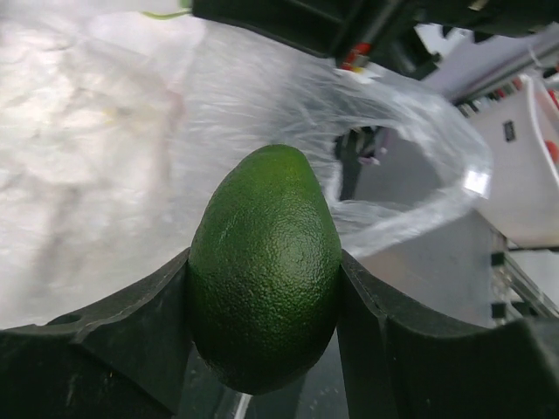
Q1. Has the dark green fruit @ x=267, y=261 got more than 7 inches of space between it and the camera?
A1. No

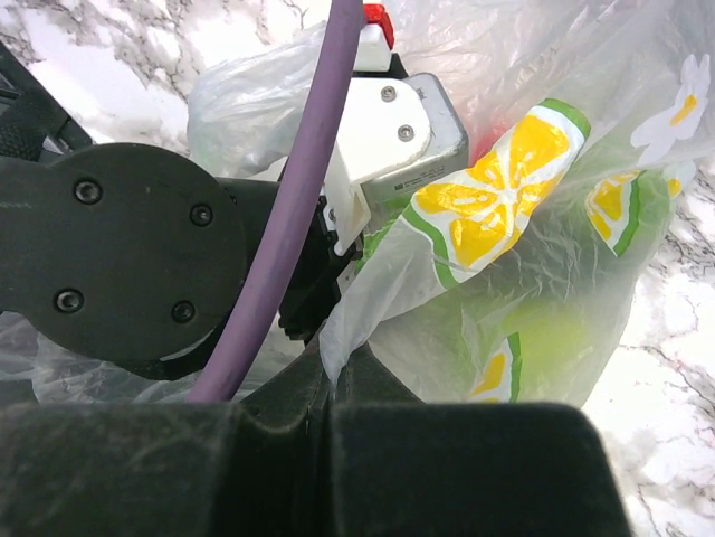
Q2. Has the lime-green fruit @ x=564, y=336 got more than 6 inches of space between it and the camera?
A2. Yes

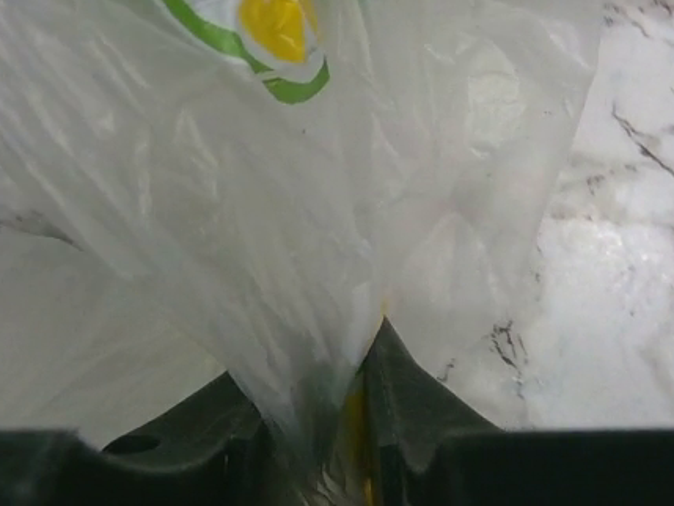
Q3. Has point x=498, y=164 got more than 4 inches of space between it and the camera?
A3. Yes

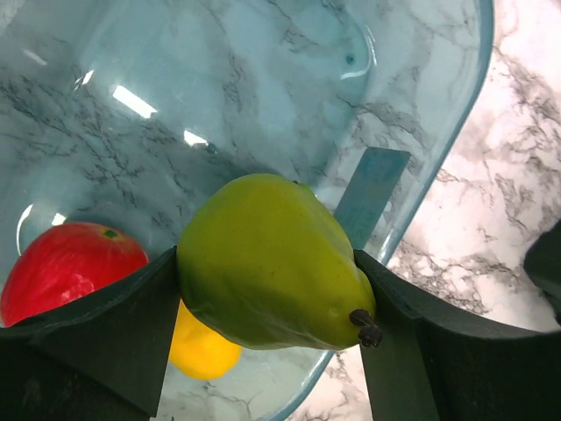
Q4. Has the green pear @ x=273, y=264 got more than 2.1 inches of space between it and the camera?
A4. Yes

